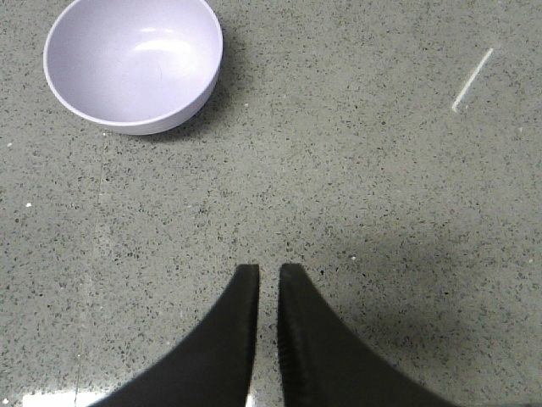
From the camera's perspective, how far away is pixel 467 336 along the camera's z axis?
0.988ft

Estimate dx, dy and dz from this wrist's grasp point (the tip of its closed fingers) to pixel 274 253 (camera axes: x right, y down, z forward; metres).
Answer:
(0.004, 0.020, 0.202)

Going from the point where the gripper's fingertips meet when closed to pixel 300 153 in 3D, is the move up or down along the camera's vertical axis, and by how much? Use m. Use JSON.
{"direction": "up", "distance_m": 0.060}

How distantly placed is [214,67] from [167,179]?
0.10 metres

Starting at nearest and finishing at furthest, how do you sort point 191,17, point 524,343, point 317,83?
point 524,343, point 191,17, point 317,83

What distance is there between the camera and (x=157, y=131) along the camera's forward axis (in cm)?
31.9

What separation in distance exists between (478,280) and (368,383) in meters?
0.29

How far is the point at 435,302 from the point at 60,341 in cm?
27.4

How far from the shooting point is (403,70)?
378 millimetres

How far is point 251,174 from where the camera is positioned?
1.134ft

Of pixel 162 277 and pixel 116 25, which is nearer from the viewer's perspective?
pixel 162 277

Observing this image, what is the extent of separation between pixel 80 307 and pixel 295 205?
0.583 feet

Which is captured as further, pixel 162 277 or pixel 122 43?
pixel 122 43

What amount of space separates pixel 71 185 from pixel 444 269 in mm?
301

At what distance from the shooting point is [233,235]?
1.077 feet

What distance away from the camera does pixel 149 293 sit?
1.030ft

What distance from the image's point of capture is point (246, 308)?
0.10m

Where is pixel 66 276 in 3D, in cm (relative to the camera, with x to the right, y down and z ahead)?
(-15.3, 6.6, 31.9)

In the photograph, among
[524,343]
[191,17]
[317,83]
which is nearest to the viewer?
[524,343]

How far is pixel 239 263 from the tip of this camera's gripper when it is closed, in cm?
20.3

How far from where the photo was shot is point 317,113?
1.195ft

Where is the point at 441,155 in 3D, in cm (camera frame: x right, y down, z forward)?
(14.3, -2.8, 34.9)

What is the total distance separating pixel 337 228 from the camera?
0.33 meters

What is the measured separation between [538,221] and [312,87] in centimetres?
21.1

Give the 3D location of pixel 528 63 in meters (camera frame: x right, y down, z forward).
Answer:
(0.233, -0.114, 0.378)

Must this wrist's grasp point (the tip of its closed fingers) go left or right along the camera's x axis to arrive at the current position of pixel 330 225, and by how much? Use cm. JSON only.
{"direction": "right", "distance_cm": 4.8}

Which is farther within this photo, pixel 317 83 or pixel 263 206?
pixel 317 83
